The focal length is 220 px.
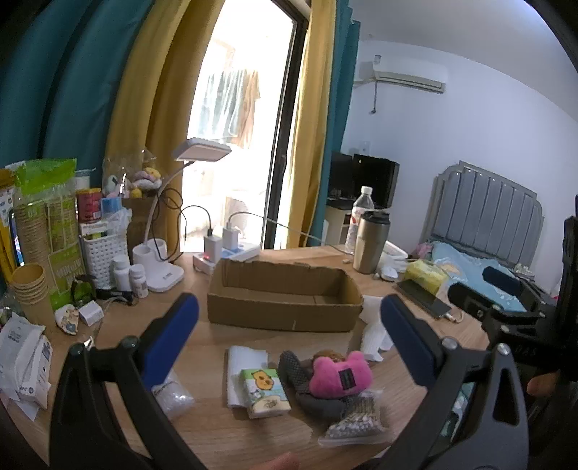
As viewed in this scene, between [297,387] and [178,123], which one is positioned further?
[178,123]

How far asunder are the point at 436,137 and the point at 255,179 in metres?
1.854

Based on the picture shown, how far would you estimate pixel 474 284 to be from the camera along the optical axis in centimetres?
112.6

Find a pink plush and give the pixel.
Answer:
(341, 376)

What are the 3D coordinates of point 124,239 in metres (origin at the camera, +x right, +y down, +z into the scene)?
(-0.325, 0.011, 0.354)

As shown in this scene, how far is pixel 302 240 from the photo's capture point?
4.351 feet

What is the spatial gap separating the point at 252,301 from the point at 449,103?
2555mm

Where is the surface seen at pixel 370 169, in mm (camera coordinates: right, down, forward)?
(780, -599, 1912)

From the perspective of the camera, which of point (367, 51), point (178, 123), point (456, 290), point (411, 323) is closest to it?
point (411, 323)

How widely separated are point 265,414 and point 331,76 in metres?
1.467

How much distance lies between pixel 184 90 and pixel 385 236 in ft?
2.284

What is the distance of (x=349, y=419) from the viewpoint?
0.178 m

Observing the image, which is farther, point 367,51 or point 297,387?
point 367,51

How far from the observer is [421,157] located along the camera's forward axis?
186.0cm

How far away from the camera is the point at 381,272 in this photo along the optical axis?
56.9 centimetres

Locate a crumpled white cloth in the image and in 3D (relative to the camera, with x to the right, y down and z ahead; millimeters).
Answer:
[374,334], at (141, 163, 312)

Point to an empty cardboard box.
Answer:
(285, 300)

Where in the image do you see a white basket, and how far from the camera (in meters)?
[103, 257], 0.311 meters

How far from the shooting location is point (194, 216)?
6.890 feet

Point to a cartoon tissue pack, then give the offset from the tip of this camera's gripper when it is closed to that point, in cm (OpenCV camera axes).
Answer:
(266, 392), offset (-2.4, 14.7, 7.5)

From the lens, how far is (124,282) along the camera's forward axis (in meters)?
0.326

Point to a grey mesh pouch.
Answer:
(317,402)

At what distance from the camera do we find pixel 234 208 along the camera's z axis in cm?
196.0
